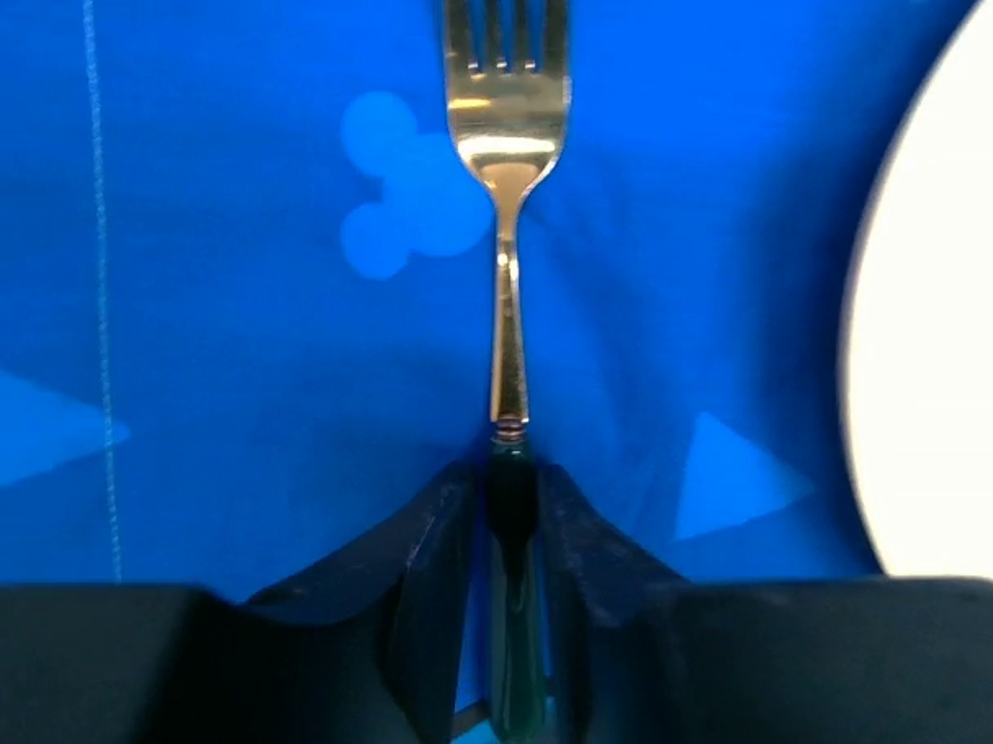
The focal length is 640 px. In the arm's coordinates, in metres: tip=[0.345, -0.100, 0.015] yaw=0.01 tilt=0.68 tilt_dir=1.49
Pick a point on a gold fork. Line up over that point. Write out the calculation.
Gold fork: pixel (507, 94)
Where the gripper would land: (503, 471)
Error right in the image ≈ 0.002 m
Error up in the image ≈ 0.080 m
Image right, in the arm's axes = (cos(yaw), sin(yaw)) = (cos(0.01), sin(0.01)) = (1.000, 0.010)
Image up, in the arm's axes = (-sin(yaw), cos(yaw)) = (-0.010, 1.000)
Move = error right * image right + error up * image up = 0.002 * (1.000, 0.010) + 0.080 * (-0.010, 1.000) = (0.001, 0.080) m
Goal = tip + move = (0.345, -0.100) + (0.001, 0.080) = (0.346, -0.020) m
Distance to move = sqrt(0.001^2 + 0.080^2) = 0.080 m
Lined up to begin with (within 0.02 m)? 0.080 >= 0.02, so no
